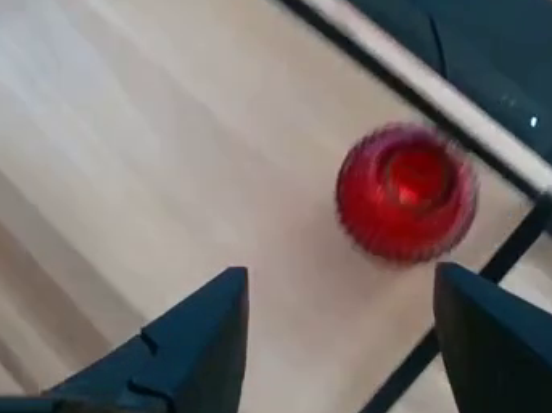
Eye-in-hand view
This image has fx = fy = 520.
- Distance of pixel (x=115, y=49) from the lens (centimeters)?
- 33.8 cm.
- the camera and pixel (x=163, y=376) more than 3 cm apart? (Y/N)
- Y.
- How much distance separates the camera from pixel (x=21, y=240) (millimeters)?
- 491 mm.
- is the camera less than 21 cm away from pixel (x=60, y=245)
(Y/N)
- N.
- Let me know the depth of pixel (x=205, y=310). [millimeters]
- 83 mm.
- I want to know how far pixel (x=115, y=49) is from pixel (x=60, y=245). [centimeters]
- 22.1 cm.
